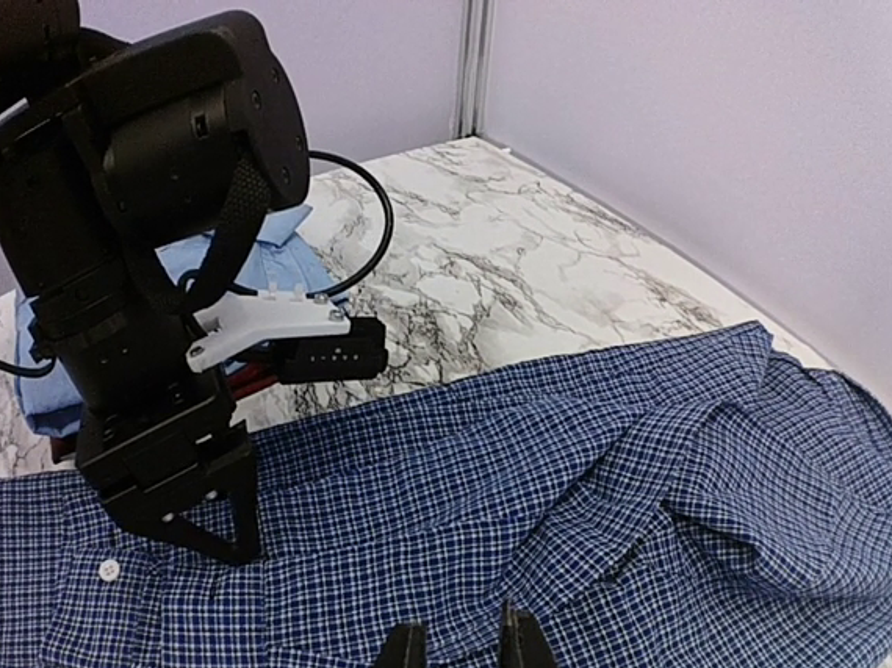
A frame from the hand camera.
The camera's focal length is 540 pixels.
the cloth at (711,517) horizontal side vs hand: Right.
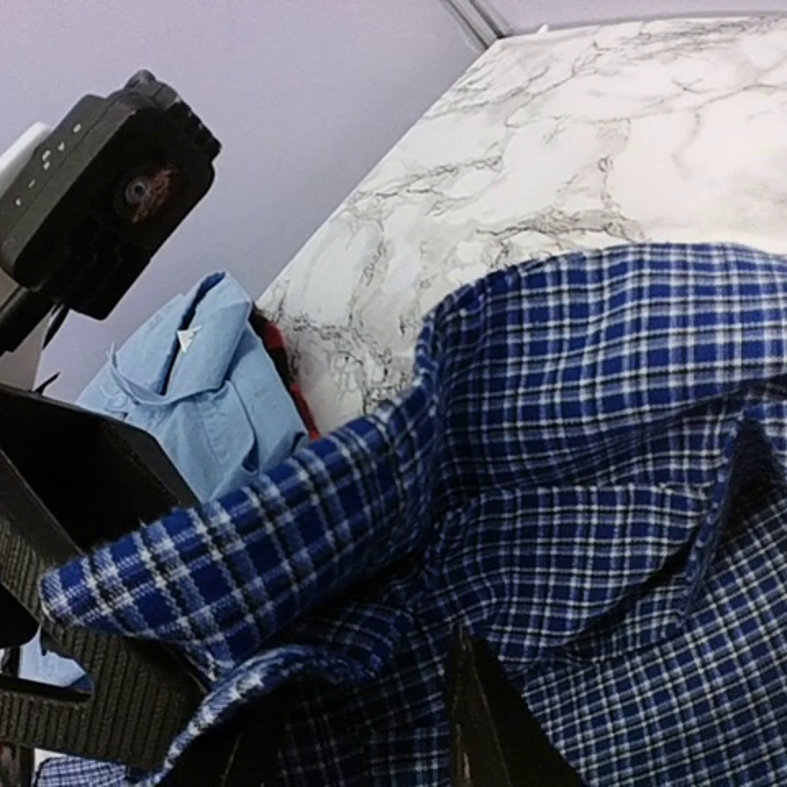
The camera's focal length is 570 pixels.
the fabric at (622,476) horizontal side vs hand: Right.
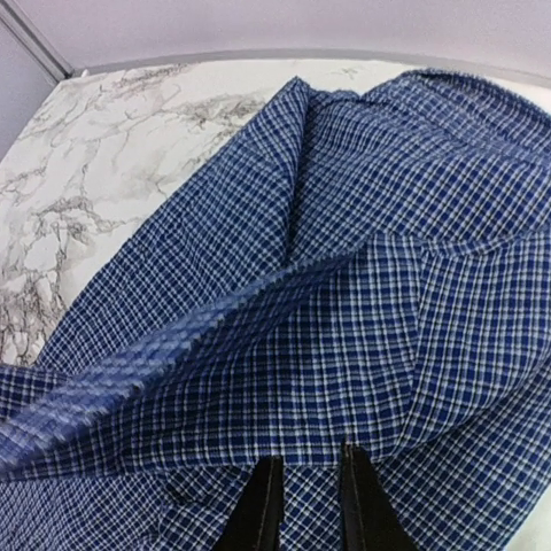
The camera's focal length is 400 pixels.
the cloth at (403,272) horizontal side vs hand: Right.
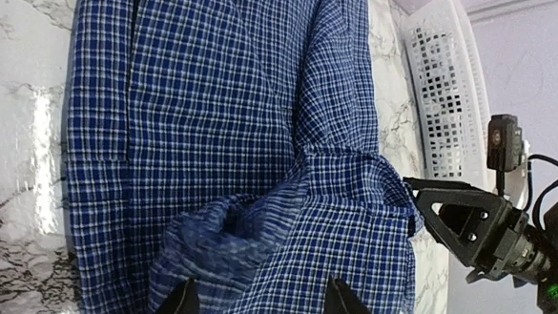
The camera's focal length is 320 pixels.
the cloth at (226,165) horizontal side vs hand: Left.
